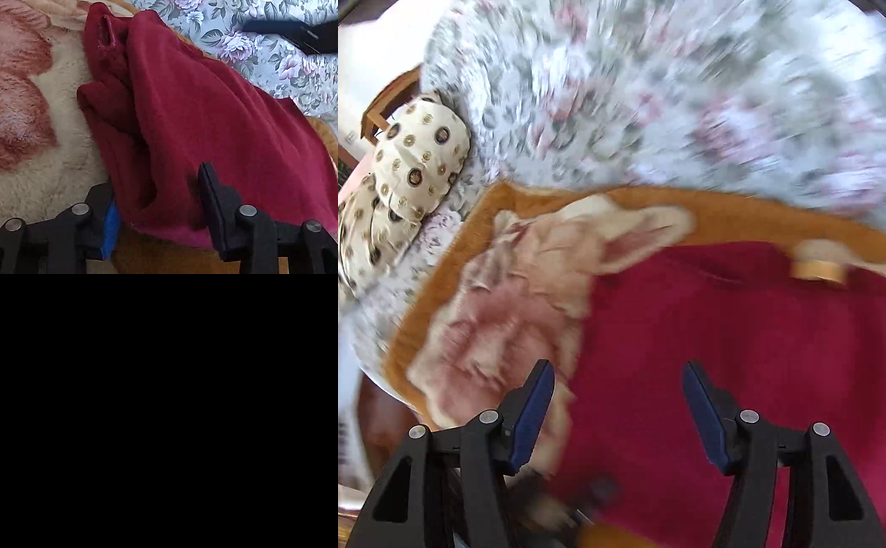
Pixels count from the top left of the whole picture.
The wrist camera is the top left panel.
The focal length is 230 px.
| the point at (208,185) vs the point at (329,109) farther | the point at (329,109) |
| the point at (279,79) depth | 47.5 cm |
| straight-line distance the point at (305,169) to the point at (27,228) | 27.2 cm |
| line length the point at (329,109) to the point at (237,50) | 39.1 cm |
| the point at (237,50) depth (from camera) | 41.7 cm |
